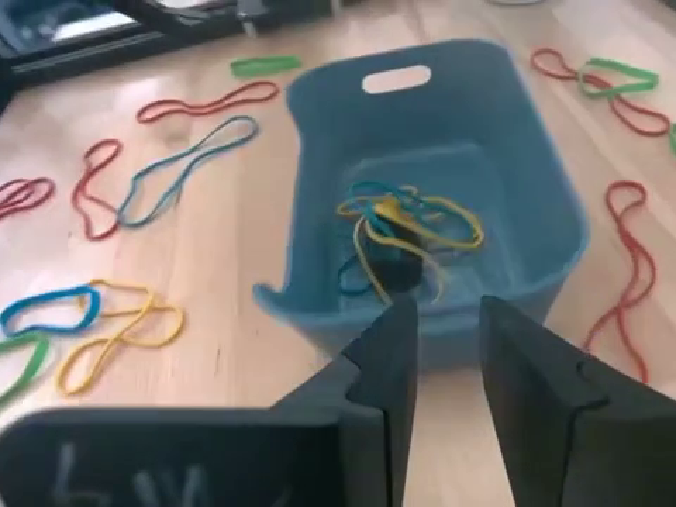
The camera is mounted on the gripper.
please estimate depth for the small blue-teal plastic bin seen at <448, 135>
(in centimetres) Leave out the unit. 34
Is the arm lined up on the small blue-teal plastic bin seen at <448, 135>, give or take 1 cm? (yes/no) No
